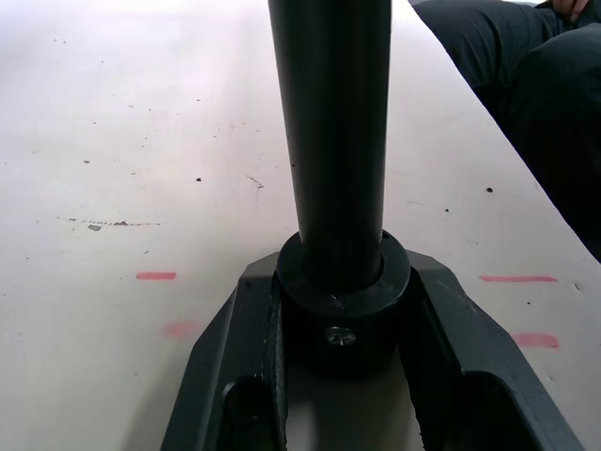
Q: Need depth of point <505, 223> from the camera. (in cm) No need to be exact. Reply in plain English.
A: 12 cm or so.
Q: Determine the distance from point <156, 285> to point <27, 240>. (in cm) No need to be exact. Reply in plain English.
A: approx 5 cm
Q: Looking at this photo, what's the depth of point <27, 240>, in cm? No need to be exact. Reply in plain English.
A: The depth is 11 cm.
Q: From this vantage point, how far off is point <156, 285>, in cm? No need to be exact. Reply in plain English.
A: Its depth is about 10 cm.
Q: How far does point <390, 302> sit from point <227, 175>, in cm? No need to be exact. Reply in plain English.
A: Around 9 cm.
